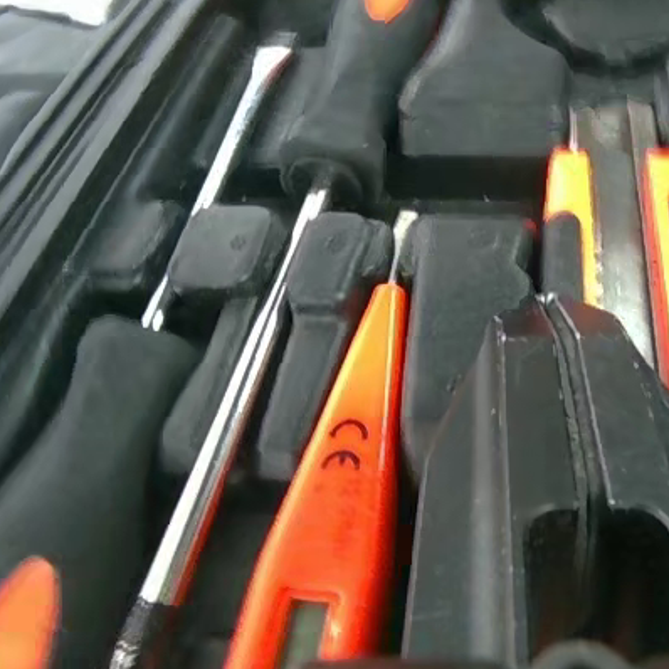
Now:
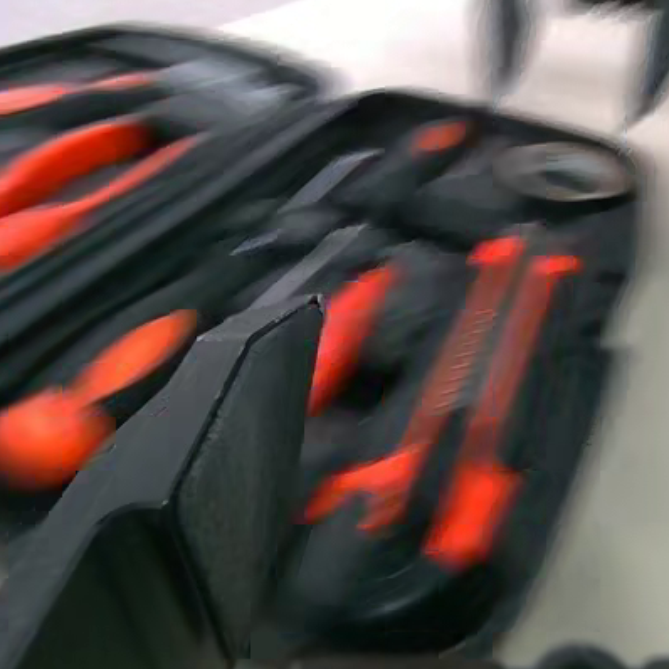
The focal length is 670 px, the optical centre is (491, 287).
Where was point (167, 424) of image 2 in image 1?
on the gripper
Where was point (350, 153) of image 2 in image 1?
[261, 57]
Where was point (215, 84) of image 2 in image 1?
out of view
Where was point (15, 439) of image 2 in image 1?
out of view
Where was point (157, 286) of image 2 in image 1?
[1, 476]
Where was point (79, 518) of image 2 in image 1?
on the gripper
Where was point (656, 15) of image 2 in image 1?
out of view
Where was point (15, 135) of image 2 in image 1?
out of view
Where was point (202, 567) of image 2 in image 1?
on the gripper
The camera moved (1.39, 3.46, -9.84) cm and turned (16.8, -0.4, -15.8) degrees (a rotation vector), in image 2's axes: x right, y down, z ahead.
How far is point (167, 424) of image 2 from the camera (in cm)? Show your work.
Match in image 1: it moves with the camera, so can't triangulate
Estimated depth ≈ 6.5 cm
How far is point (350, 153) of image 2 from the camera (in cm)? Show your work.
Match in image 1: (261, 57)
Lens distortion: small
Without the rotation = (261, 57) rotated by (-16.8, 0.4, 15.8) degrees = (321, 211)
Shift in y = 211 − 153 = 58 px
Pixels from centre = 211 − 287 = -76 px
Depth = (focal length × move down − pixels from centre × move ahead) ÷ shift = (670 × 3.46 − (-76) × (-9.84)) ÷ 58 = (2318.2 − 747.84) ÷ 58 = 1570.36 ÷ 58 = 27.1 cm
